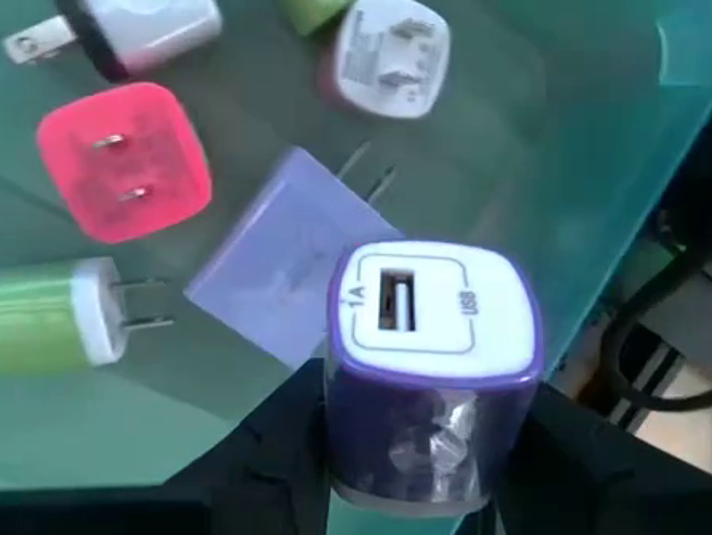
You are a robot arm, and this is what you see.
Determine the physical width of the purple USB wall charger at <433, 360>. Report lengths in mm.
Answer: Close to 28 millimetres.
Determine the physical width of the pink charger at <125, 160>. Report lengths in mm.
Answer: Close to 36 millimetres.
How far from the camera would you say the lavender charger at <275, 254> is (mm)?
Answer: The camera is 155 millimetres from the lavender charger at <275, 254>.
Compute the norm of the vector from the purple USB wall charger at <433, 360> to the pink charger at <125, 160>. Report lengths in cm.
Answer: approx 9.9 centimetres
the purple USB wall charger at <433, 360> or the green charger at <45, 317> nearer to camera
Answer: The purple USB wall charger, it seems.
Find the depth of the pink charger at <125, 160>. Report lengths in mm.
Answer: The depth is 126 millimetres.
